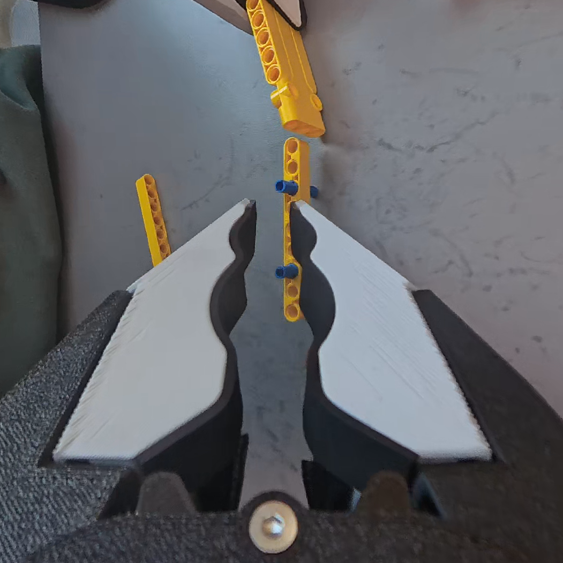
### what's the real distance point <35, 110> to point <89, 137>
About 55 millimetres.

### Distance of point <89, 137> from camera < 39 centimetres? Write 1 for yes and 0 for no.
1

